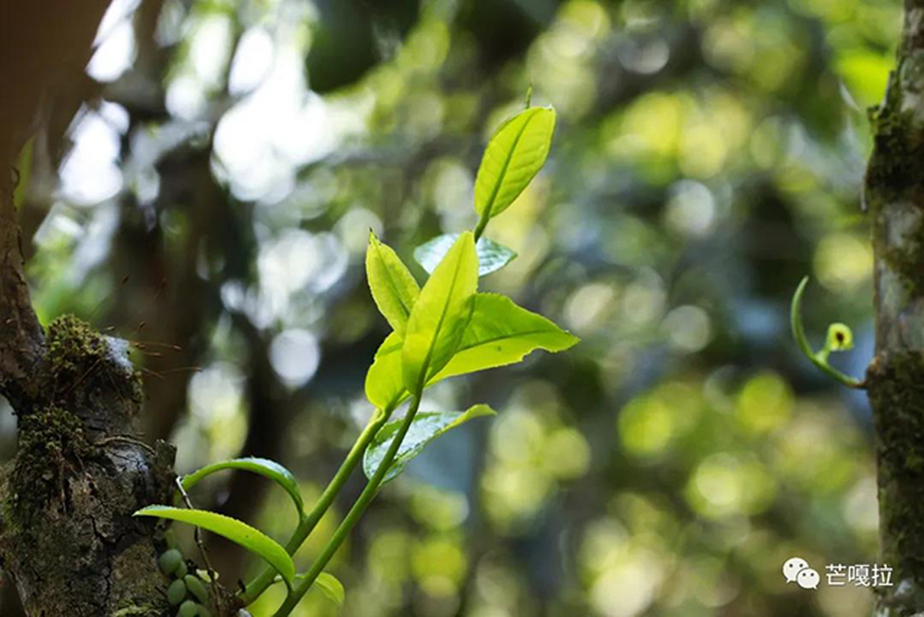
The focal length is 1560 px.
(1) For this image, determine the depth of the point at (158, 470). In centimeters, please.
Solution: approximately 36.8cm
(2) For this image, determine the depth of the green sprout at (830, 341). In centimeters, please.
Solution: approximately 48.1cm
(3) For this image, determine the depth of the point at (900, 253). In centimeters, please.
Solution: approximately 47.6cm
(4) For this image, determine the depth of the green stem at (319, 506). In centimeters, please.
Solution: approximately 37.3cm
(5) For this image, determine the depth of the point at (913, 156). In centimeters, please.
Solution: approximately 47.4cm
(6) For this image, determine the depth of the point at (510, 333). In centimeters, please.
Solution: approximately 37.1cm
